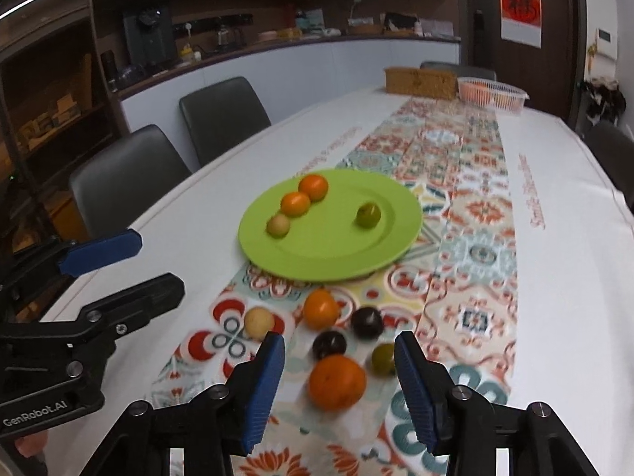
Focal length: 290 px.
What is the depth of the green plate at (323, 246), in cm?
34.6
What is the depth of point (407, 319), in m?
0.245
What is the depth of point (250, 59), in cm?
107.9
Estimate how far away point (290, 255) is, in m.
0.304
